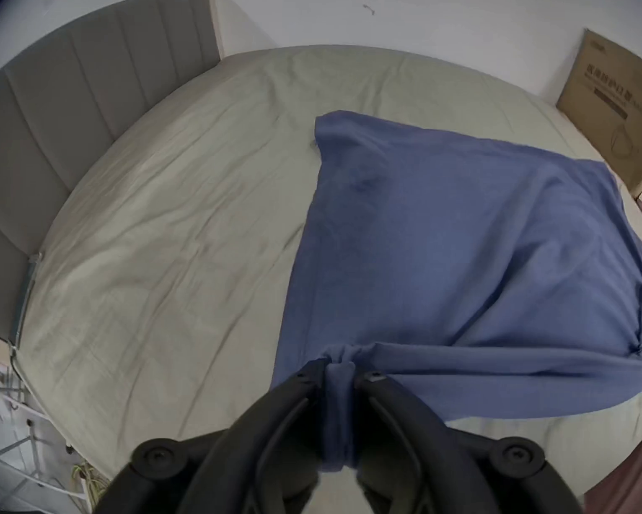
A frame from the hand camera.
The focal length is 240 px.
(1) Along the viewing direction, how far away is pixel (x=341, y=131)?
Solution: about 26.0 cm
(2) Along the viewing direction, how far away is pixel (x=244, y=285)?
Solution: about 17.6 cm
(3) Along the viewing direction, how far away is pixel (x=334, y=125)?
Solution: about 26.5 cm
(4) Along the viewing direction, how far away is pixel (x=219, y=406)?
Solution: about 13.0 cm
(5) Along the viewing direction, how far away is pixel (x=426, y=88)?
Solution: about 39.0 cm
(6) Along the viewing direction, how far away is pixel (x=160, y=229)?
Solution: about 21.0 cm
